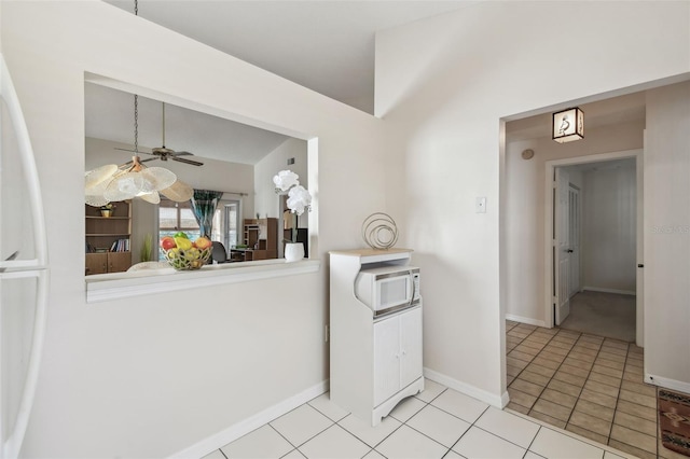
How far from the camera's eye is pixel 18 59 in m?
1.26

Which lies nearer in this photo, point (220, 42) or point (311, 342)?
point (311, 342)

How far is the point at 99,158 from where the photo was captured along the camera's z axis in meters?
5.36

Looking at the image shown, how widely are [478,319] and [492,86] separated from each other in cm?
174

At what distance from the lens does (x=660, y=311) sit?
2.53 meters

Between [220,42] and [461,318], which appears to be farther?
[220,42]

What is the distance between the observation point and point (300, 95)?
2.26 m

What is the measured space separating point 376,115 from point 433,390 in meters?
2.46

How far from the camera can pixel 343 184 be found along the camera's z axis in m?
2.57

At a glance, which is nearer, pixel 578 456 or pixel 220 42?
pixel 578 456

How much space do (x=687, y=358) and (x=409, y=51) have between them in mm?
3343

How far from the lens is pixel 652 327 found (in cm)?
255

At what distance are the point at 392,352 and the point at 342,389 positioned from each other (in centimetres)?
46

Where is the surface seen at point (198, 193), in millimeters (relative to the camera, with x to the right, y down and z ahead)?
(-3046, -753, 6543)

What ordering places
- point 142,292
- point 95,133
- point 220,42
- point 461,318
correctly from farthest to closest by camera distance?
point 95,133, point 220,42, point 461,318, point 142,292

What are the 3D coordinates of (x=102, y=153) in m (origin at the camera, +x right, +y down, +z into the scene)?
(-4.16, -1.31, 5.39)

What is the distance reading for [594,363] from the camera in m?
2.95

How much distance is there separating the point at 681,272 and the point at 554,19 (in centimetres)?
215

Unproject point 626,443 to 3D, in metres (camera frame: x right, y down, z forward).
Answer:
(1.69, 1.28, 1.88)

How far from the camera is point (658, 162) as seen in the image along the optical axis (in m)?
2.54

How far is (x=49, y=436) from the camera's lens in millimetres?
1328

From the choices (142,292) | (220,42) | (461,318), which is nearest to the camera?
(142,292)

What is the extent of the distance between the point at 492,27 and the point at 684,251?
228cm
